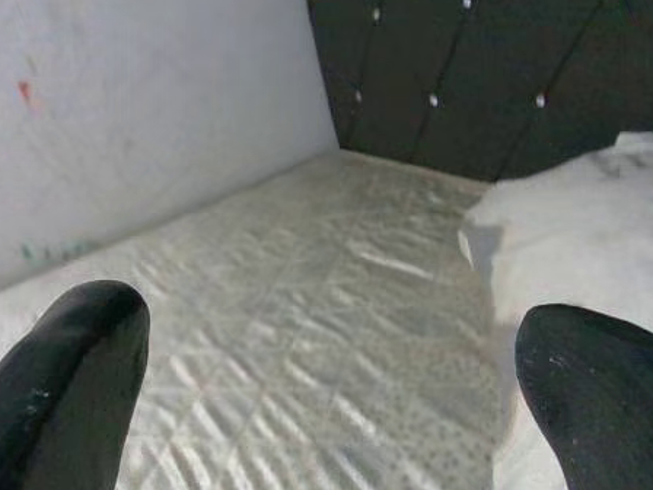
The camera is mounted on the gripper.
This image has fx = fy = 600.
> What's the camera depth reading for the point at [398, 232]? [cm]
109.7 centimeters
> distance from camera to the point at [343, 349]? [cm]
81.0 centimeters
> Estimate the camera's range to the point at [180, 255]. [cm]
121.3 centimeters
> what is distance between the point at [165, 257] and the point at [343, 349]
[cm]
56.1 centimeters
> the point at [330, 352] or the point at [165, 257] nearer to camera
The point at [330, 352]
